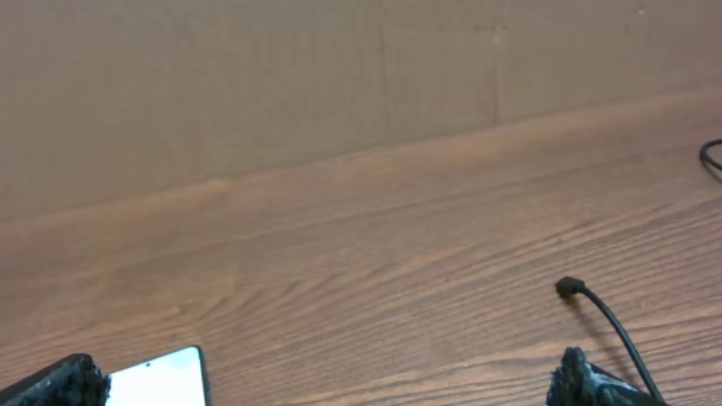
1. Find the depth of the spot at pixel <401, 224>.
Options: 0.99m | 0.46m | 0.68m | 1.45m
0.46m
2. Is the spot at pixel <263, 203> nearer than 0.3m to the camera or not?
Options: No | Yes
No
3. Looking at this photo, what's the depth of the spot at pixel <575, 116>?
Options: 1.08m | 0.65m | 0.39m
0.65m
4. Kindly provide the distance between the spot at pixel <427, 108> and the spot at pixel <575, 116>.
Options: 0.20m | 0.11m
0.20m
5. closest to cam between the spot at pixel <427, 108> and the spot at pixel <450, 295>?
Options: the spot at pixel <427, 108> | the spot at pixel <450, 295>
the spot at pixel <450, 295>
